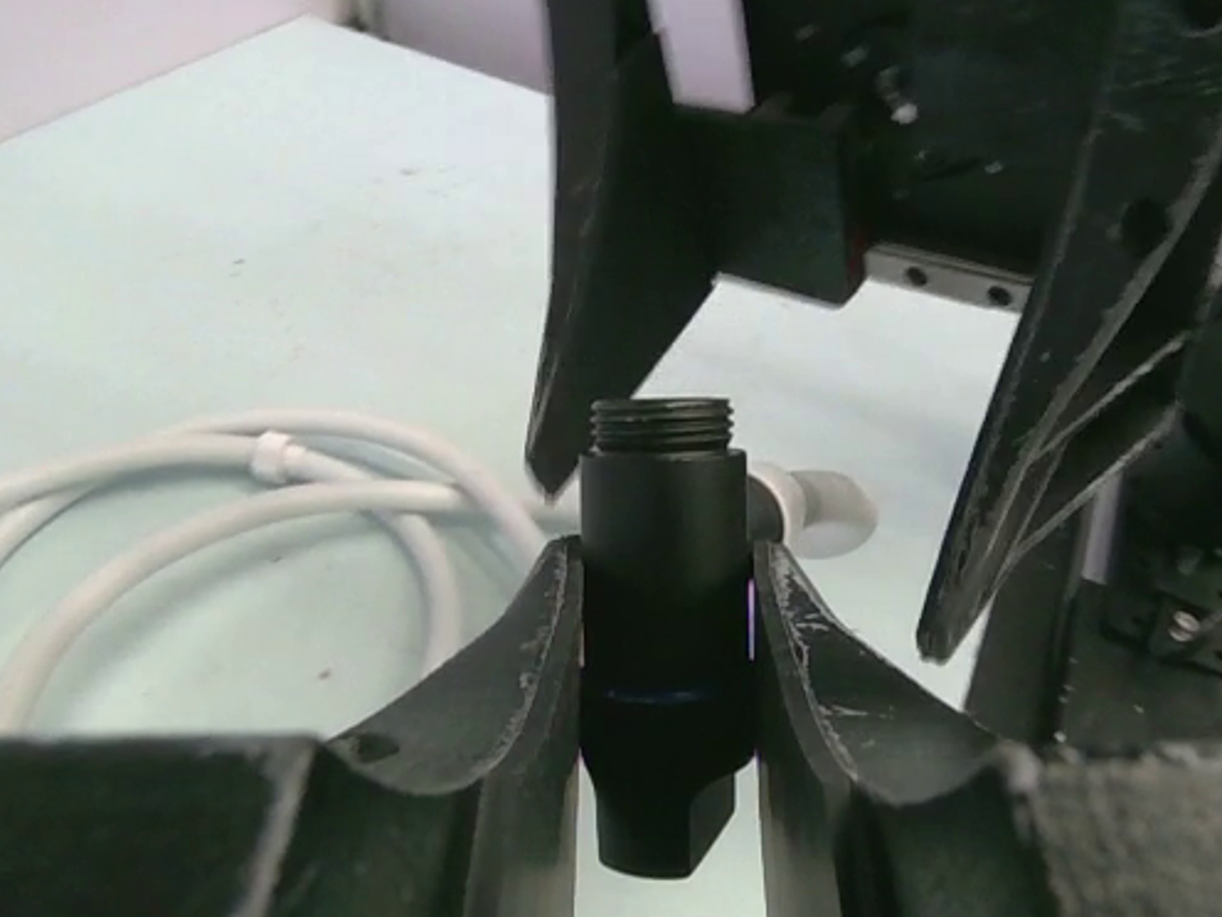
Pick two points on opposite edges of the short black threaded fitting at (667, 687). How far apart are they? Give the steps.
Actual span ≈ 6.6 cm
Opposite edges: (667, 400), (667, 878)
Span in the image = 878 − 400 = 478 px
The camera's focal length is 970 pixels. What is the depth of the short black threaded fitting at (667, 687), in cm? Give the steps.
Distance = focal length × actual span / span in the image = 970 × 6.6 / 478 = 13.4 cm
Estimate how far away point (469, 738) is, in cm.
8.4
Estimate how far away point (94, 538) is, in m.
0.432
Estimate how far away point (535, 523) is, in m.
0.472
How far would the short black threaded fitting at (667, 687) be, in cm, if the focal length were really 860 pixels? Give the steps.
Distance = focal length × actual span / span in the image = 860 × 6.6 / 478 = 11.9 cm
